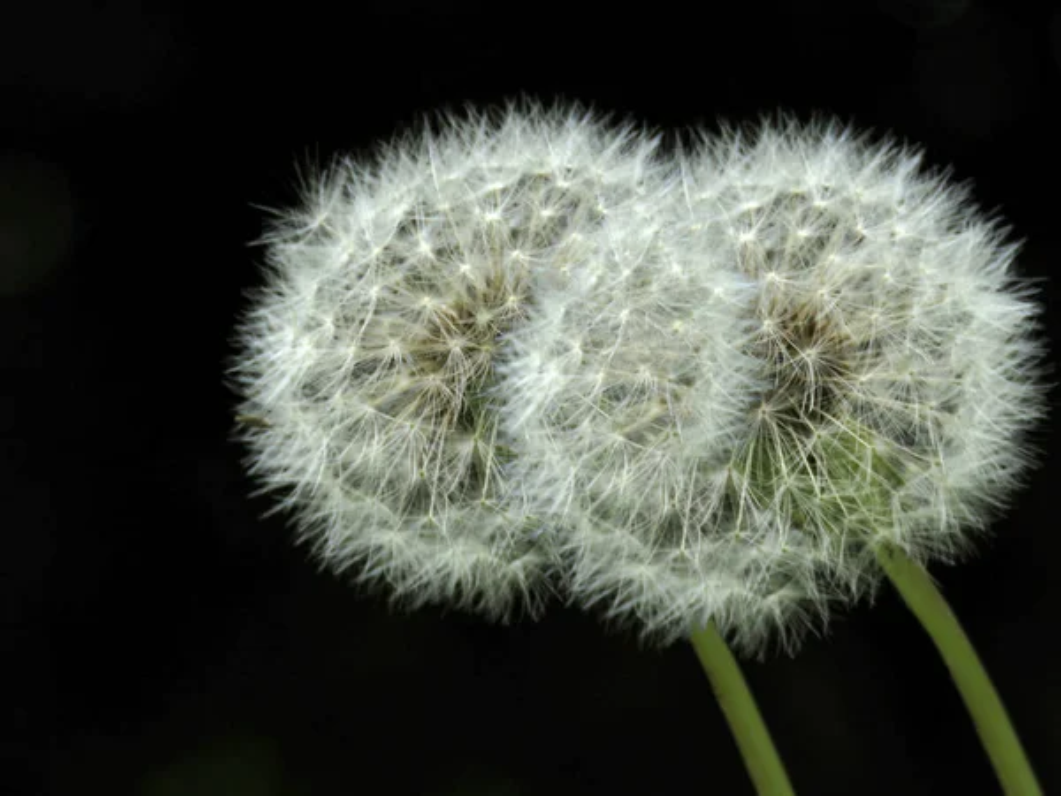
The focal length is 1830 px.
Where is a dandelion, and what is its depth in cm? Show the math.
Pixel: (423, 344)
Endpoints: (352, 574), (497, 114)
Apparent size = √((497 − 352)² + (574 − 114)²) = 482 px
Real size ≈ 4.1 cm
Depth = focal length × real size / apparent size = 1830 × 4.1 / 482 = 15.6 cm
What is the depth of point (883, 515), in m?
0.150
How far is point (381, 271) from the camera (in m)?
0.155
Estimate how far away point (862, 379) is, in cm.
14.8
